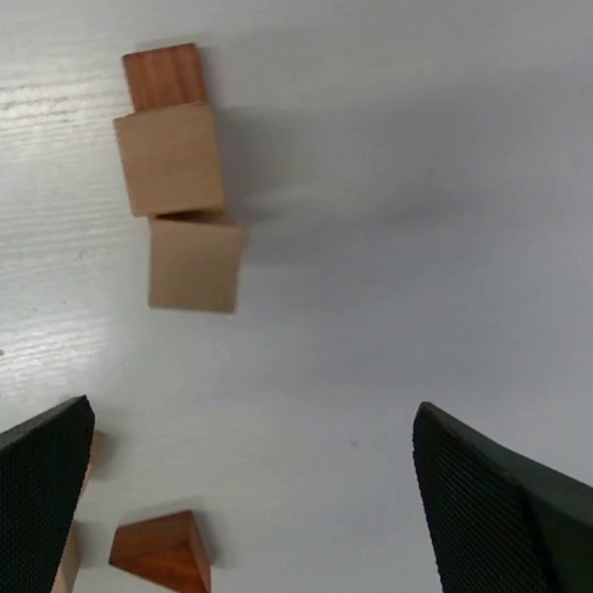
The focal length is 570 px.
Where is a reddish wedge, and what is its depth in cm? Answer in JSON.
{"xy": [163, 556], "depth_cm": 28.1}
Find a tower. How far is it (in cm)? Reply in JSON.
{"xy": [176, 180], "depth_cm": 17.7}
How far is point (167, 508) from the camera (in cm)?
30.7
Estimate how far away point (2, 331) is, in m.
0.264
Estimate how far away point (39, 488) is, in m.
0.116
